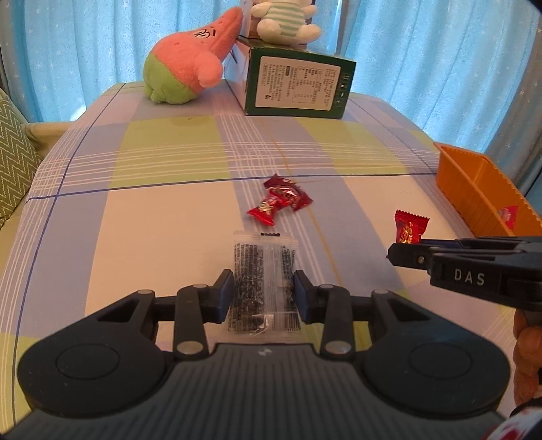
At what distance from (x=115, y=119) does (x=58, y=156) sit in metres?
0.126

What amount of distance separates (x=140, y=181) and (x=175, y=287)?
0.471 ft

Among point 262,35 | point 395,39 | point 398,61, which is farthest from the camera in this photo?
point 398,61

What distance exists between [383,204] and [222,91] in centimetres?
39.8

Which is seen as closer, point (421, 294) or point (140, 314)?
point (140, 314)

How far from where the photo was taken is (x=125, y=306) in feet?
0.262

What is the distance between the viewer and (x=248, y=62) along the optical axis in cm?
36.3

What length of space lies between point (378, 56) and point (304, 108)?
471mm

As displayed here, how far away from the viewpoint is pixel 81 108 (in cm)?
78.7

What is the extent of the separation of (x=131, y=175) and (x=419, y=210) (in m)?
0.382

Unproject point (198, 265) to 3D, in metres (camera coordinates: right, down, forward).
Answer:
(-0.057, 0.044, 0.210)

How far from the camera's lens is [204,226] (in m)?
0.240

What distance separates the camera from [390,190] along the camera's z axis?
0.330 metres

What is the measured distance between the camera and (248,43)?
369 millimetres

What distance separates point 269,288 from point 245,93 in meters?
0.354

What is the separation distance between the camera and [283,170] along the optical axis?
0.320 metres

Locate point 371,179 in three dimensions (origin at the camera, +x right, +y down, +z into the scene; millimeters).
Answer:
(152, -49, 338)

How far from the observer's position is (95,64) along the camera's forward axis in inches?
25.27

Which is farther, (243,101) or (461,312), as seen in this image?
(243,101)

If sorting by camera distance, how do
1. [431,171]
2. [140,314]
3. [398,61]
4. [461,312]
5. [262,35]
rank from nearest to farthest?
[140,314], [461,312], [262,35], [431,171], [398,61]

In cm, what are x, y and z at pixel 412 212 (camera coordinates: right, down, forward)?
(20.1, -0.2, 30.3)

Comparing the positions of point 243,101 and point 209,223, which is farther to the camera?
point 243,101

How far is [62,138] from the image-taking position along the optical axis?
1.034ft
